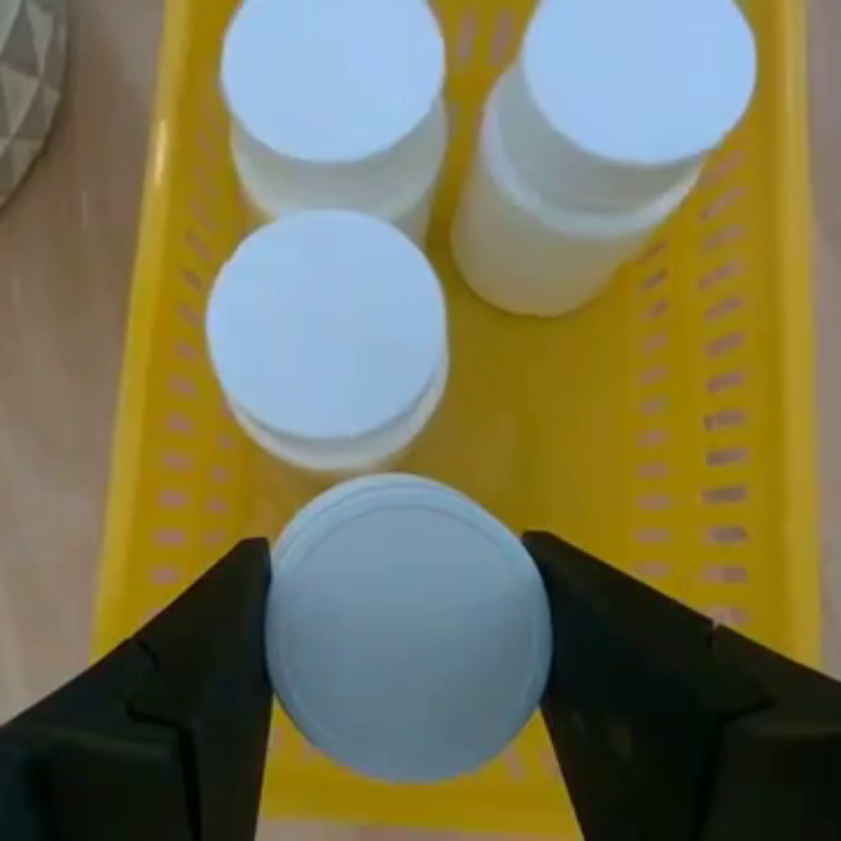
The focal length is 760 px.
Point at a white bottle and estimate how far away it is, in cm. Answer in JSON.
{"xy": [622, 94], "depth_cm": 11.3}
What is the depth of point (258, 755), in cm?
8.8
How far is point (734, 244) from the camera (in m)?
0.138
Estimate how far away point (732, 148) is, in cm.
14.0
